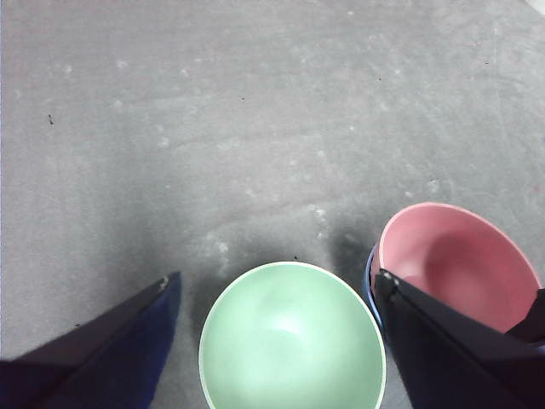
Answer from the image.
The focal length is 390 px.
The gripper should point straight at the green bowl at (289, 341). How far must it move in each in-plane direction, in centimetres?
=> 1 centimetre right, 19 centimetres down
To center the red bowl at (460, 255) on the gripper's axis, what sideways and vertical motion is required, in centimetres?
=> 18 centimetres right / 11 centimetres down
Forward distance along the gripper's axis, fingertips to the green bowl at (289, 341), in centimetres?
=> 20 centimetres
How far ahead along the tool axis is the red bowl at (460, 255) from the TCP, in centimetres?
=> 24 centimetres
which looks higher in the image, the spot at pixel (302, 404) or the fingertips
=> the fingertips
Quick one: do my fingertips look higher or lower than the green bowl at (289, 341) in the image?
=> higher
